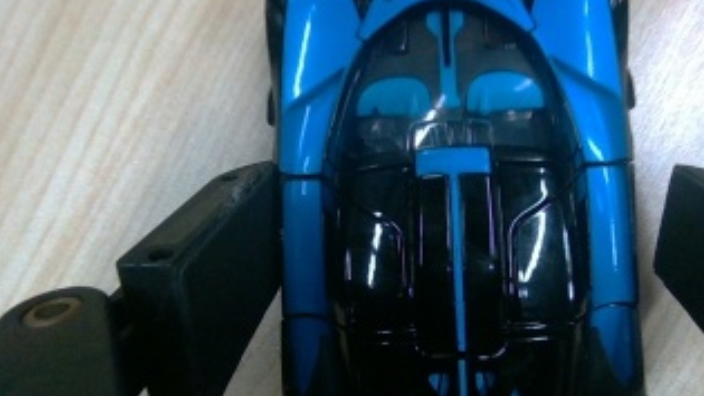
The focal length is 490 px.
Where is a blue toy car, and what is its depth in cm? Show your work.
Location: (452, 99)
Endpoints: (283, 184), (631, 167)
Span in pixels = √((631 - 283)² + (184 - 167)²) = 348 px
True span ≈ 6.1 cm
Distance = focal length × true span / span in pixels = 490 × 6.1 / 348 = 8.6 cm
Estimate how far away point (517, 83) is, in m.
0.09
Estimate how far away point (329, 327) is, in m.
0.08
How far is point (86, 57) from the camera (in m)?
0.12
